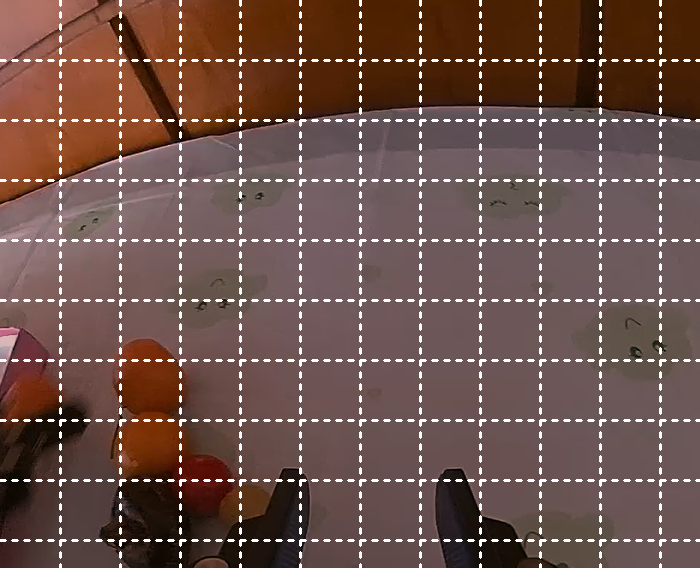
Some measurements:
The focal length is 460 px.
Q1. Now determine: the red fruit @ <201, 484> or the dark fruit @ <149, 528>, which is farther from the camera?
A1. the red fruit

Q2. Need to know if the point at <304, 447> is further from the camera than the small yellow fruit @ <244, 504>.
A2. yes

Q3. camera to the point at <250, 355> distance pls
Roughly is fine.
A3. 24 cm

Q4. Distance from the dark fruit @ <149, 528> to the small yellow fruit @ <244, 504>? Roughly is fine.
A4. 4 cm

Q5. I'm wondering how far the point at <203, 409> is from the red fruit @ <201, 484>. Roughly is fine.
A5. 5 cm

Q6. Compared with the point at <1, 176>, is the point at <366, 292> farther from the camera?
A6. no

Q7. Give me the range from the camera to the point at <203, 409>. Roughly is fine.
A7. 23 cm

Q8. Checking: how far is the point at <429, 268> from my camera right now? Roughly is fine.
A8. 25 cm

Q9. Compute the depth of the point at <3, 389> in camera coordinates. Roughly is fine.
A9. 23 cm

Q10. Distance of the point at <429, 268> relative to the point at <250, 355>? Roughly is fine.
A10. 11 cm

